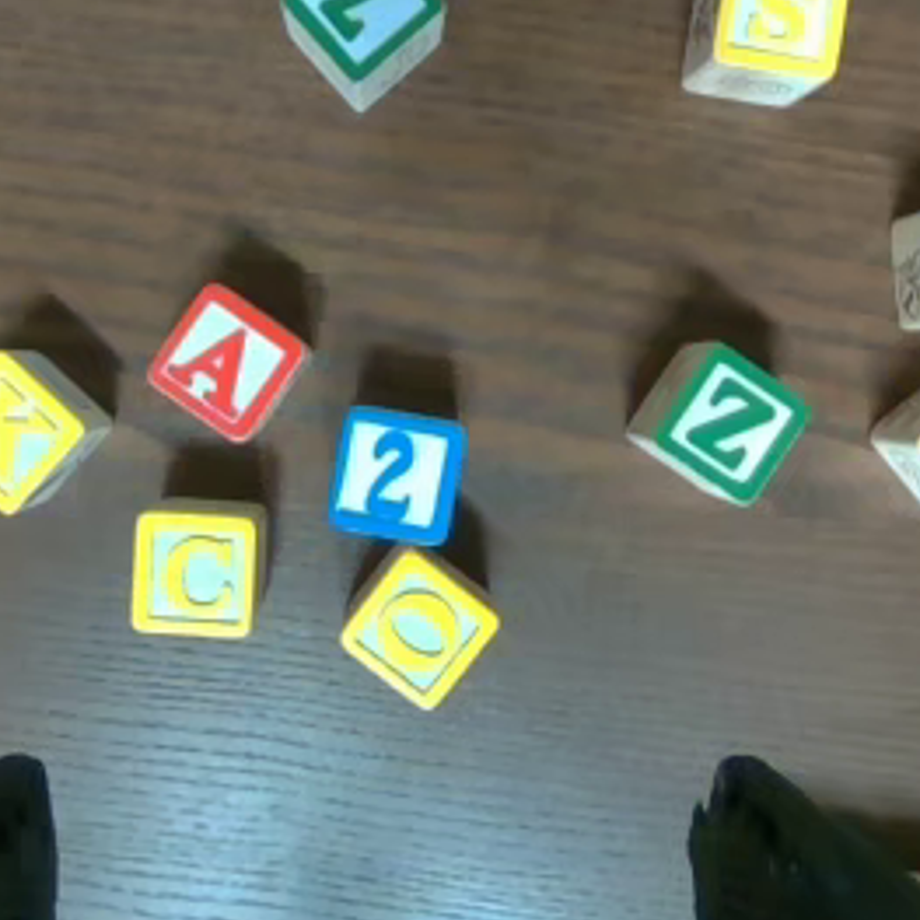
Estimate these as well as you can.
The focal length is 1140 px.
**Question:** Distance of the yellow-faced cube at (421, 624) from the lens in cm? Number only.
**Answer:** 27.9

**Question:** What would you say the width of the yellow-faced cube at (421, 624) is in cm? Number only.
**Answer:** 3.1

